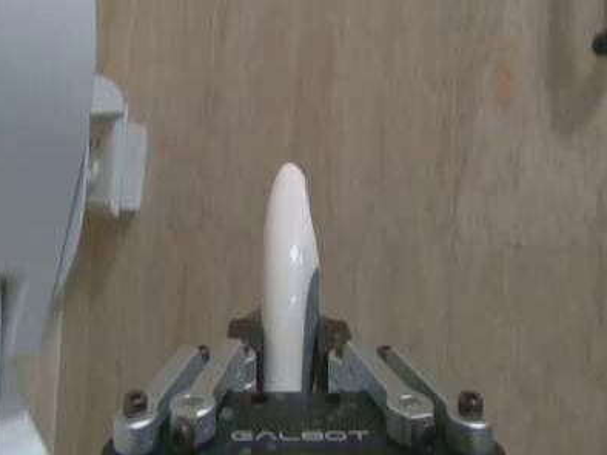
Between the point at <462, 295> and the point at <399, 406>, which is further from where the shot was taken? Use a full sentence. Out of the point at <399, 406> and the point at <462, 295>, the one further from the camera is the point at <462, 295>.
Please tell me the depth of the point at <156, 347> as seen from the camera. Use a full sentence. From the look of it, the point at <156, 347> is 0.660 m from the camera.
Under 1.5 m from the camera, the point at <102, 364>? Yes.
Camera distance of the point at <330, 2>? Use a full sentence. The distance between the lens and the point at <330, 2> is 0.580 m.
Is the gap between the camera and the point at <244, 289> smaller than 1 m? Yes.
